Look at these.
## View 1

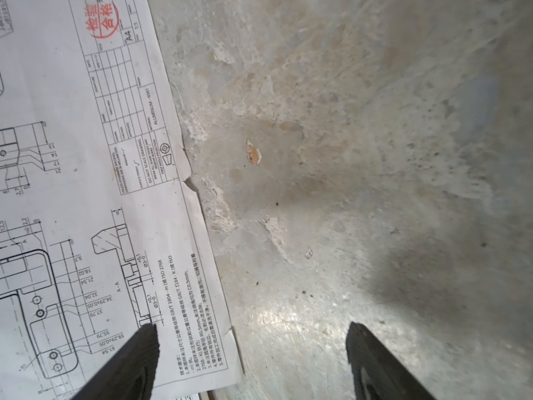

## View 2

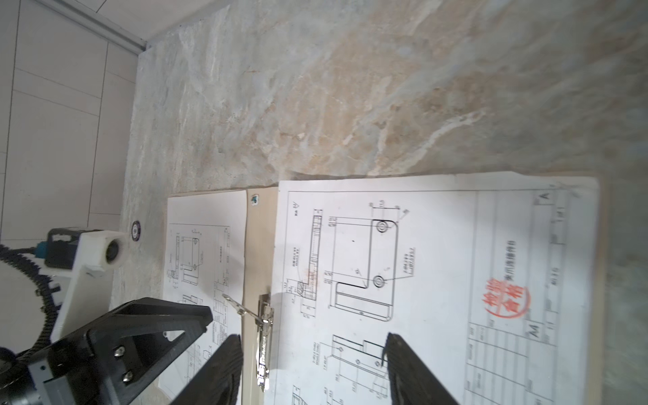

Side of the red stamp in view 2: right.
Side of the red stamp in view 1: left.
